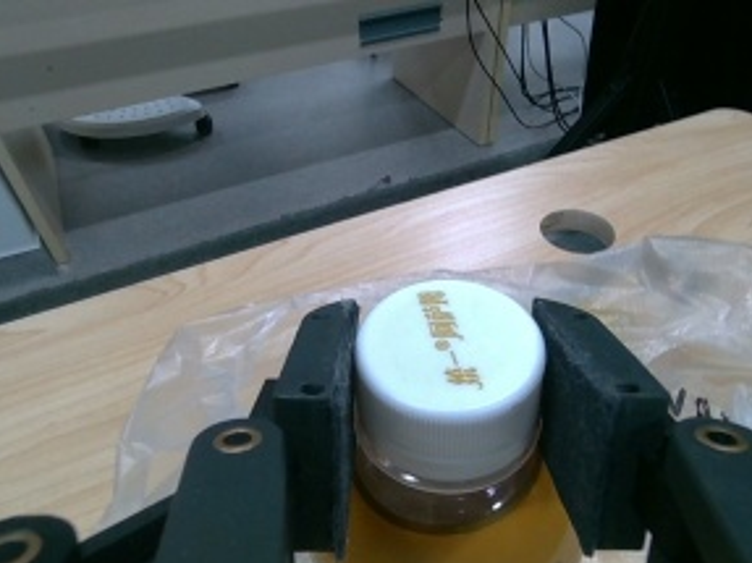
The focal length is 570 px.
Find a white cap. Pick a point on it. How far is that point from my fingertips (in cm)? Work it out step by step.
Where the fingertips would meet: pixel (434, 352), depth: about 11.4 cm
White cap: pixel (449, 346), depth: about 8.4 cm
Forward = object depth - fingertip depth = 8.4 - 11.4 = -3.0 cm
Right of the fingertips: about 0.0 cm
Down from the fingertips: about -0.3 cm
Total distance = sqrt(forward^2 + right^2 + down^2) = sqrt((-3.0)^2 + 0.0^2 + (-0.3)^2) = 3.0 cm
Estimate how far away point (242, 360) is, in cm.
21.3
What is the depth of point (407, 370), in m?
0.080
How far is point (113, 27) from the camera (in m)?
1.085
